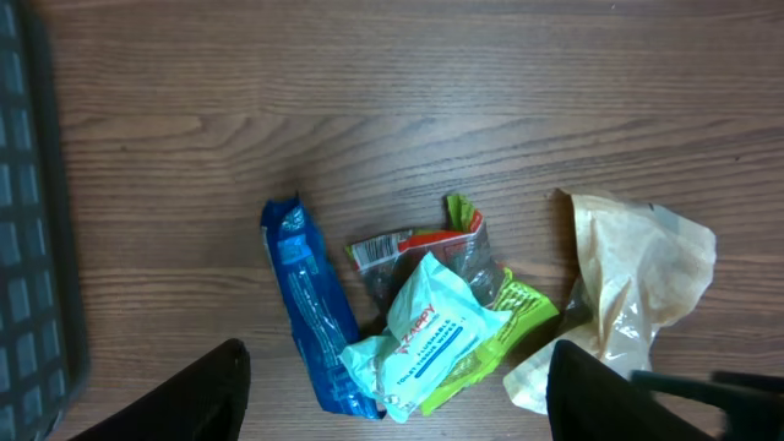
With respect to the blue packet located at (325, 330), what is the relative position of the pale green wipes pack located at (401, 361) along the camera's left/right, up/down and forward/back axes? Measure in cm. right 5.7 centimeters, then down 1.4 centimeters, then back 2.9 centimeters
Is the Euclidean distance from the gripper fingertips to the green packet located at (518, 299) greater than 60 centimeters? no
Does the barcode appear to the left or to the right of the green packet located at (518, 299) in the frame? left
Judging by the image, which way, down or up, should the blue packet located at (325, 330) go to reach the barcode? up
